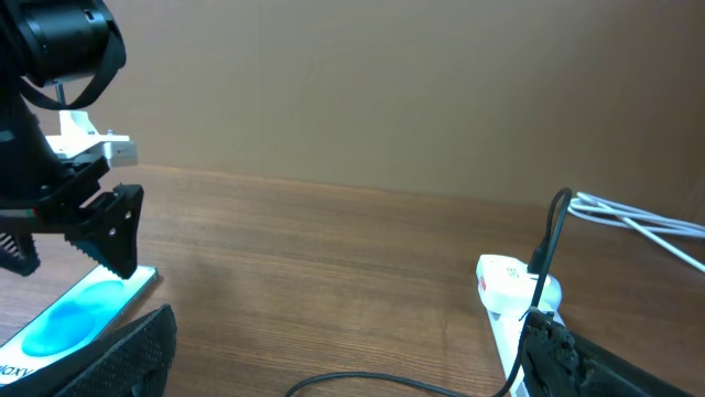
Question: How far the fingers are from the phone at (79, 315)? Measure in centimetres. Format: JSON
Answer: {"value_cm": 33.9}

